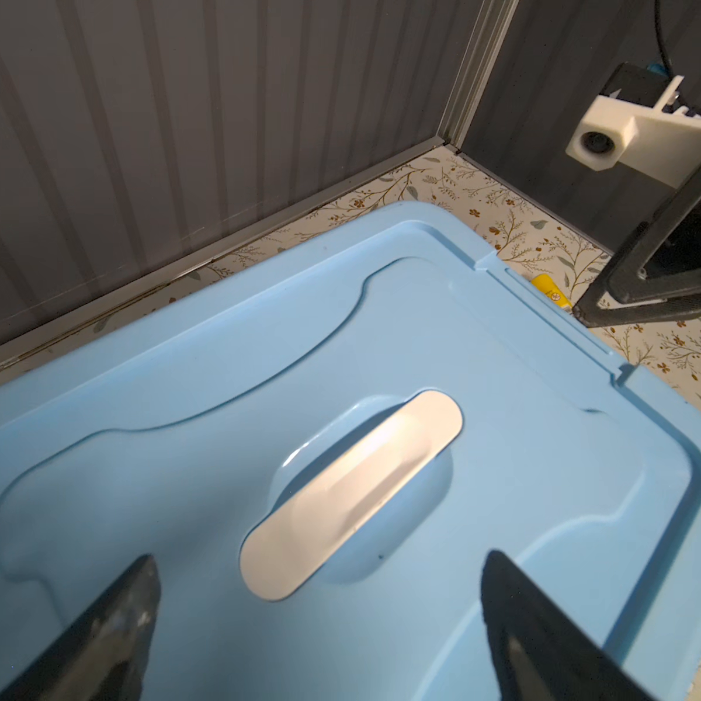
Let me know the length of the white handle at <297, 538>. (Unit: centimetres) Approximately 11.5 centimeters.
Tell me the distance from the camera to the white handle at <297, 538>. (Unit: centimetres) Approximately 14.6 centimeters.
